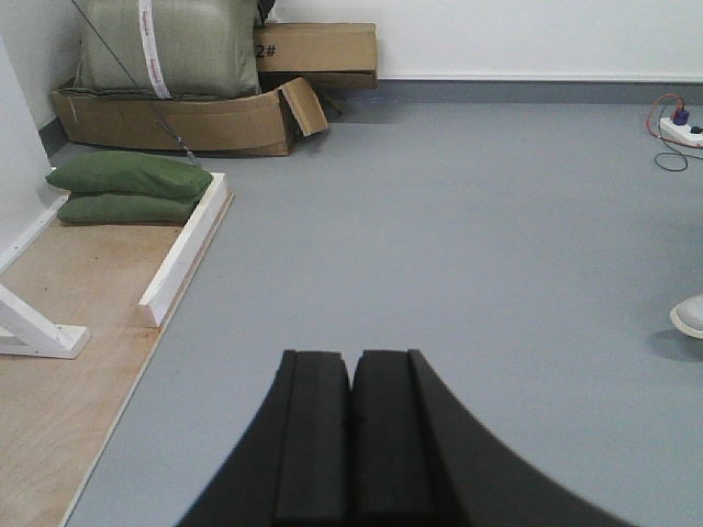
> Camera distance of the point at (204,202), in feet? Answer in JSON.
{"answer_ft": 6}
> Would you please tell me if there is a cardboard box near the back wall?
Yes, there is.
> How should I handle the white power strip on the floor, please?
Please hold it by its casing with dry hands, and avoid tugging on the cables.
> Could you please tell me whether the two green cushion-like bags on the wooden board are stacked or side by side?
Stacked
